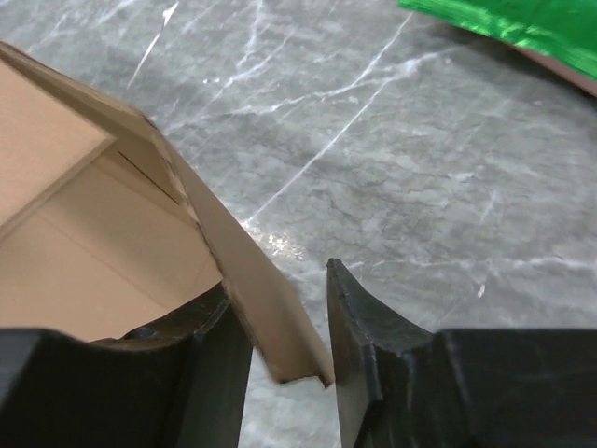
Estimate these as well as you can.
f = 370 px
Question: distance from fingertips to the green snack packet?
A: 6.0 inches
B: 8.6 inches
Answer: B

